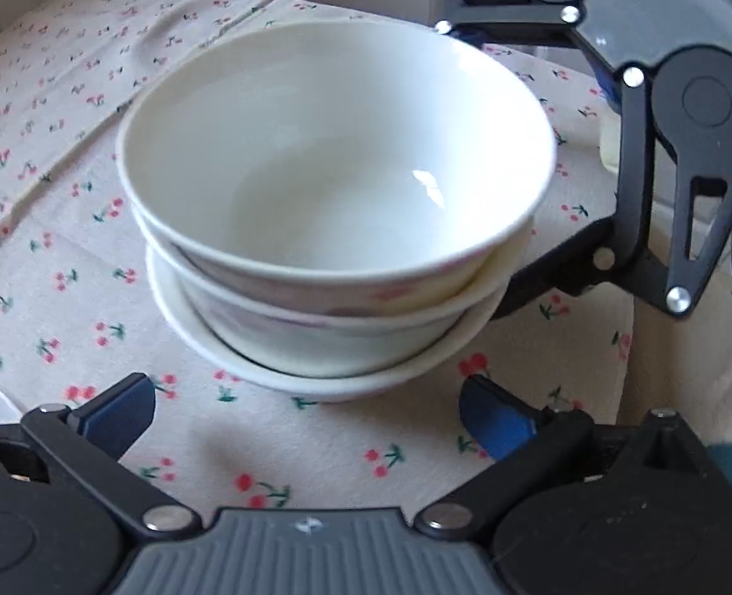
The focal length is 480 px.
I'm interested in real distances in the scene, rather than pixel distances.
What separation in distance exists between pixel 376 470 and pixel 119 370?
0.104 metres

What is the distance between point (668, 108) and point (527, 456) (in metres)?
0.119

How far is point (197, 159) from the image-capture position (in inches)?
5.18

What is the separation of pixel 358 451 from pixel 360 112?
115 millimetres

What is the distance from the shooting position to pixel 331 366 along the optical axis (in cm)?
11.2

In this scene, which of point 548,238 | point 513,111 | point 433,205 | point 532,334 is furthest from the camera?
point 548,238

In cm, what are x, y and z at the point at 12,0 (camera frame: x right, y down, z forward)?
(-52.1, -44.5, 45.8)

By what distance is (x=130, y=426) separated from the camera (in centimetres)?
11.5

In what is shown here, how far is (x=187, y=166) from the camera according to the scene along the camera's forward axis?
0.417 ft

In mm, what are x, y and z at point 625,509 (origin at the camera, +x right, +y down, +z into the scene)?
(39, 32, 58)

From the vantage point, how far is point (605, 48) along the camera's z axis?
13.8 cm

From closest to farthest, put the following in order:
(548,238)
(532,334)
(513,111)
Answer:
(513,111) → (532,334) → (548,238)

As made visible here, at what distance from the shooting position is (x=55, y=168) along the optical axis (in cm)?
21.9

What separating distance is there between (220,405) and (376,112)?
11.6cm

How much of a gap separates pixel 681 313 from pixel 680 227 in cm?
2.5

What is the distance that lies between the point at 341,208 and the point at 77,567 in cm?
13.3

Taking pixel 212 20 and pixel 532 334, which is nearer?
pixel 532 334

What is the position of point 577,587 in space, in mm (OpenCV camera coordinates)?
(26, 34, 44)

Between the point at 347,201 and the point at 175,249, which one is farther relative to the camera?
the point at 347,201

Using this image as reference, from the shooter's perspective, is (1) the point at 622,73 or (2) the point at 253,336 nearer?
(2) the point at 253,336

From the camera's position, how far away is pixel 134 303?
7.14 inches

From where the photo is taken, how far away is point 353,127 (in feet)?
0.511

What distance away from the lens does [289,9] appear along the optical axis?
1.050 feet
